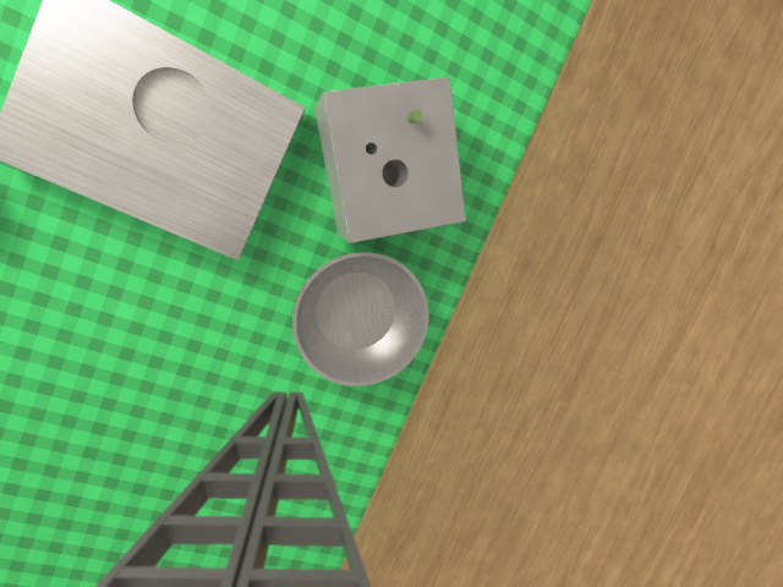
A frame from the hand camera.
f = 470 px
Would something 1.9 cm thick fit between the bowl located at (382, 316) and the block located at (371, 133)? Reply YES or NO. NO.
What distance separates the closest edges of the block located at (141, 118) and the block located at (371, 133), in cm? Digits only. 0.8
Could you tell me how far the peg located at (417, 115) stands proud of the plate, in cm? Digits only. 1.1
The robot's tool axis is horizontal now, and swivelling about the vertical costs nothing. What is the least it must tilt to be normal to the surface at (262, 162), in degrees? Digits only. 90
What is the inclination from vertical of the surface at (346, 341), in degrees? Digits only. 89
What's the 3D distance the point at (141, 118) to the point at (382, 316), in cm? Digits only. 20.6
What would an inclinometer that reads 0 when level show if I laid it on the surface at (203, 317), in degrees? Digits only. 0
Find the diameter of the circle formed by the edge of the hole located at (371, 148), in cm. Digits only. 0.7
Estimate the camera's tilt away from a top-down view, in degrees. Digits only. 19
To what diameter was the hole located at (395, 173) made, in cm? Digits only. 1.7
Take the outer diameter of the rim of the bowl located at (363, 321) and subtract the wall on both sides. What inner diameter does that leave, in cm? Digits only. 9.3
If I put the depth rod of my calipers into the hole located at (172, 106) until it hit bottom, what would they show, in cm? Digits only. 0.7
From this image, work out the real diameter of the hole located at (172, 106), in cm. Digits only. 4.3
